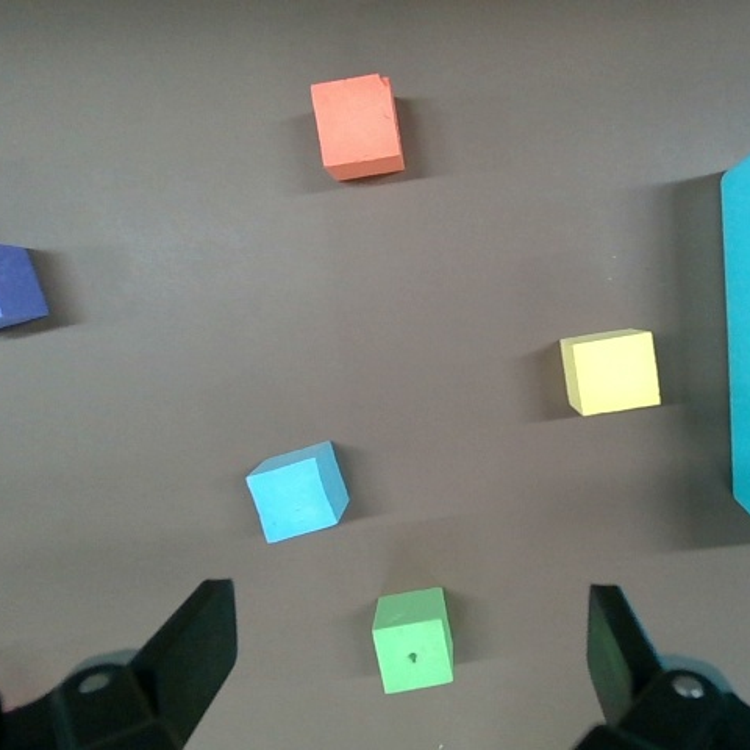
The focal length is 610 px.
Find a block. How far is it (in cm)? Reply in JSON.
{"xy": [353, 108], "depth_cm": 45.7}
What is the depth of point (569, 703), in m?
0.586
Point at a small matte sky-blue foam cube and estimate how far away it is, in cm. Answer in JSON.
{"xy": [299, 491], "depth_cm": 49.4}
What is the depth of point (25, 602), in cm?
56.8
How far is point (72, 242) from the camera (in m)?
0.530
